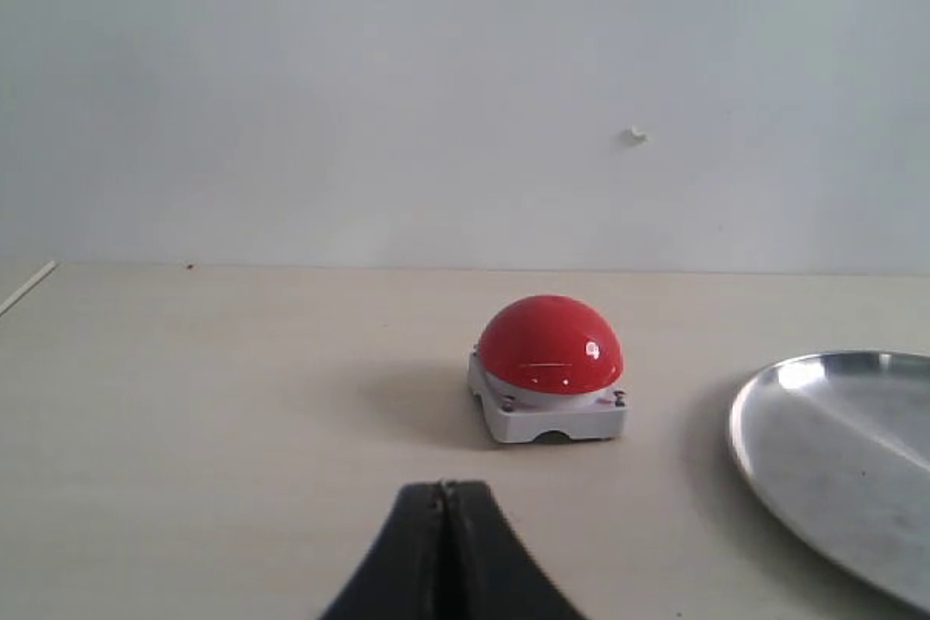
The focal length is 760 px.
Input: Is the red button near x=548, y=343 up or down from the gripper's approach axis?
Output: down
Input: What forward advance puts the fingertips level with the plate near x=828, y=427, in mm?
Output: about 332 mm
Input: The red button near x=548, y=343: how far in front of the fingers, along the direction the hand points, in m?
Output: about 0.325 m
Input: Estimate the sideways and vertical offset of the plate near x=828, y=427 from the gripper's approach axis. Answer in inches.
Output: 9.8 in to the right and 6.0 in down
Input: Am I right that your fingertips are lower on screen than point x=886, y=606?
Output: no
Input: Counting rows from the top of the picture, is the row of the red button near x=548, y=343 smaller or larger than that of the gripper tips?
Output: smaller
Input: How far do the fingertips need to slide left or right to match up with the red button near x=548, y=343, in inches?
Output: 2.6 in to the right
